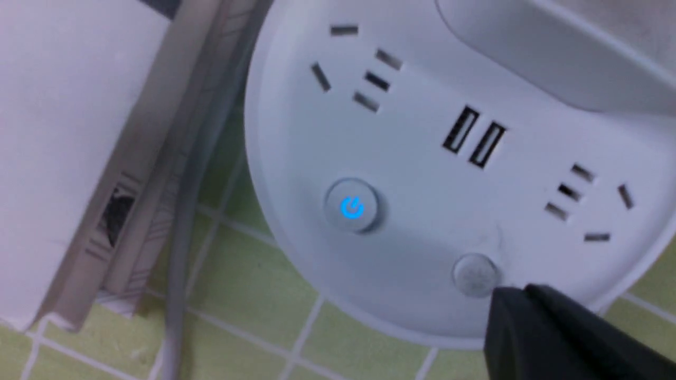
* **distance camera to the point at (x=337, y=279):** 5.9in
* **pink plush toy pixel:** no pink plush toy visible
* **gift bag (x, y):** can't see any gift bag
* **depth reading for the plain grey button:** 5.7in
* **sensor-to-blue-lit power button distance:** 5.5in
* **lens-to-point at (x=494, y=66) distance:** 5.2in
